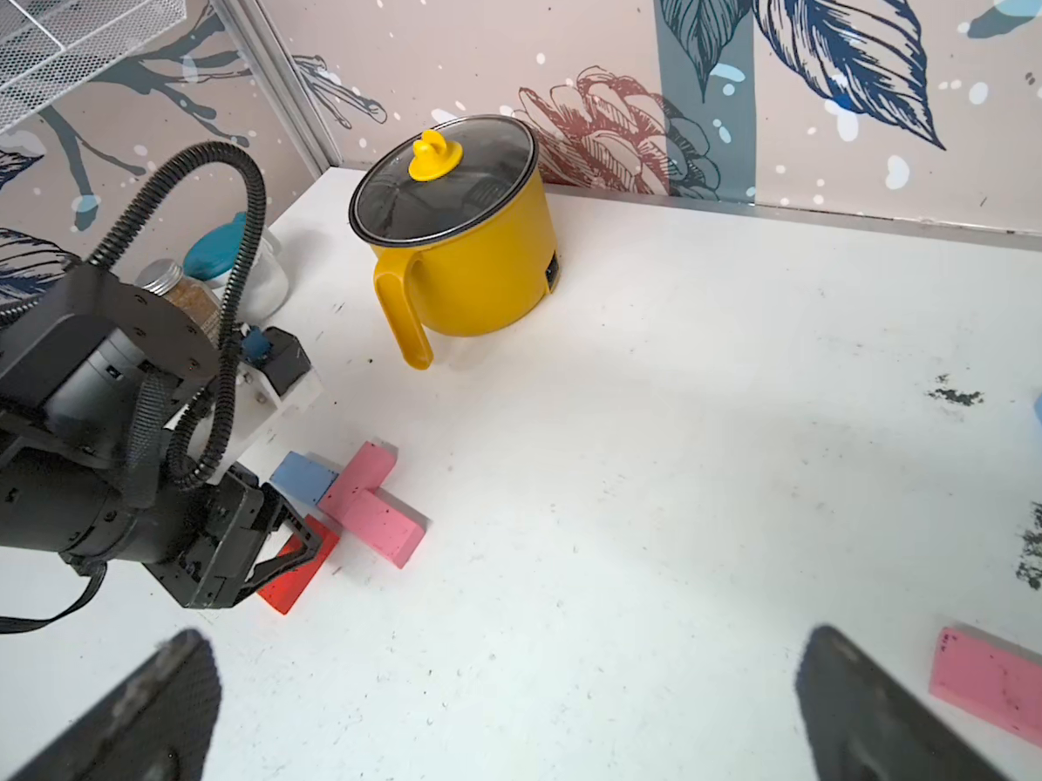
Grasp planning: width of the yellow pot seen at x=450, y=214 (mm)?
151mm

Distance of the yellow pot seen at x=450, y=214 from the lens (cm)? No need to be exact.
46cm

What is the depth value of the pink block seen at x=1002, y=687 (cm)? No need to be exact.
27cm

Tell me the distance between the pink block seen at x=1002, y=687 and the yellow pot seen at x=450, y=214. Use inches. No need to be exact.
16in

